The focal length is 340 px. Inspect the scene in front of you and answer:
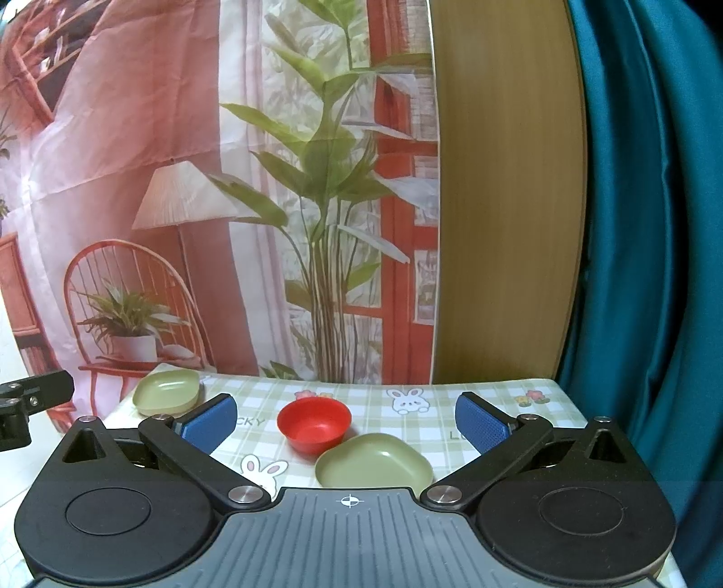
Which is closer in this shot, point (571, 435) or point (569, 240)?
point (571, 435)

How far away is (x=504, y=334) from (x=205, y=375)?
2.169ft

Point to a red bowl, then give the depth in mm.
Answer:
(314,423), 549 mm

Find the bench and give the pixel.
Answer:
(448, 405)

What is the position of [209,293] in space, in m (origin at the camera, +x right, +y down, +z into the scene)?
(-0.283, -0.051, 0.660)

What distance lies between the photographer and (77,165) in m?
0.512

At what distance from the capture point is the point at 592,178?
0.487 m

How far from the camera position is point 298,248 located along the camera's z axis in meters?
0.611

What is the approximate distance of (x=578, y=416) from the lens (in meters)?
0.519

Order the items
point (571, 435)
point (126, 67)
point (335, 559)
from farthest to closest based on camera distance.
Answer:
point (126, 67)
point (571, 435)
point (335, 559)

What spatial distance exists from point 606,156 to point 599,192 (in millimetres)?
76

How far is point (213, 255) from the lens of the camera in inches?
24.30

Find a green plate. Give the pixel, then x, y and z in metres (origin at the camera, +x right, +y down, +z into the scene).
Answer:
(373,462), at (0.040, 0.213, 0.470)

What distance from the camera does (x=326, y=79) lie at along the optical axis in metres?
0.475

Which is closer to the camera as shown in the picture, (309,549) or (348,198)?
(309,549)

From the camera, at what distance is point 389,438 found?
48.7cm

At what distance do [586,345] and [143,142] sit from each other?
3.194 feet

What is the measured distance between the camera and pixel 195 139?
512 mm

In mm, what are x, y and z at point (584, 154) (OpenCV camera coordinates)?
(462, -317, 479)

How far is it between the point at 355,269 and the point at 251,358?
1.048 feet
